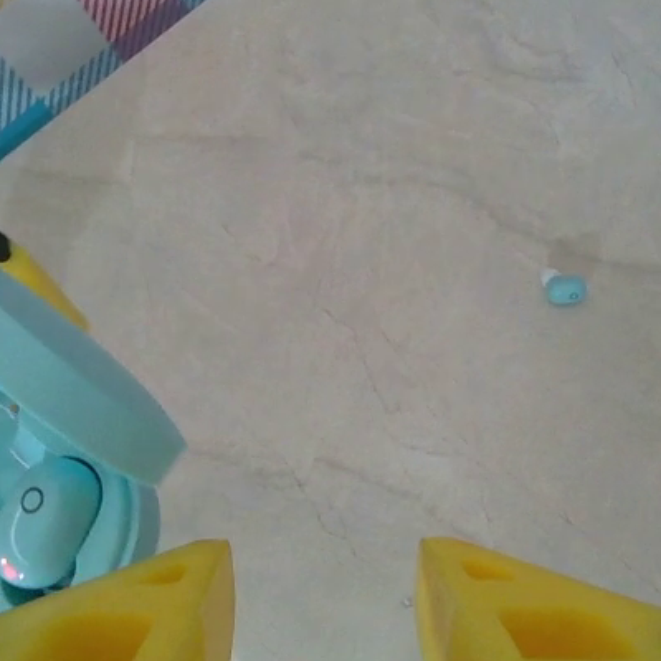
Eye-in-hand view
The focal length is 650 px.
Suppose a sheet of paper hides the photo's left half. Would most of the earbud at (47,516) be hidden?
yes
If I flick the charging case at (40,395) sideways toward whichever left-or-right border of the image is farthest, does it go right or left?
right
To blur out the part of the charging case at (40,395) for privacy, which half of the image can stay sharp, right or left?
right
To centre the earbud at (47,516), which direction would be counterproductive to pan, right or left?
right
